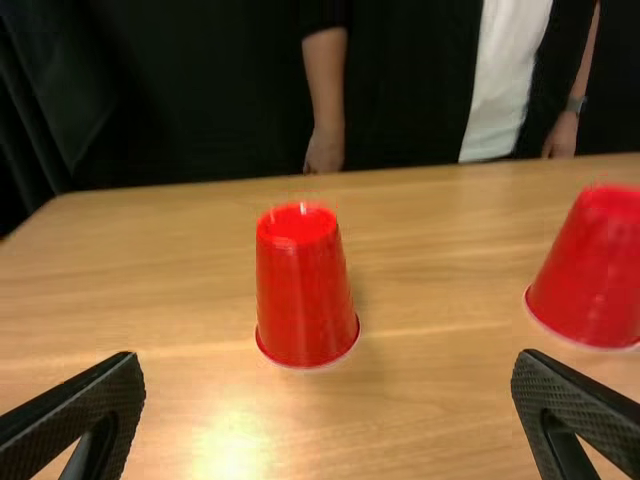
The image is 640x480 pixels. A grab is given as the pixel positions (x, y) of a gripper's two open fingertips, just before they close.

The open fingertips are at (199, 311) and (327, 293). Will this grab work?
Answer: No

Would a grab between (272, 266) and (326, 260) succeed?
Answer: No

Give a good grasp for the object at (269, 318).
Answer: [[242, 270], [356, 257]]

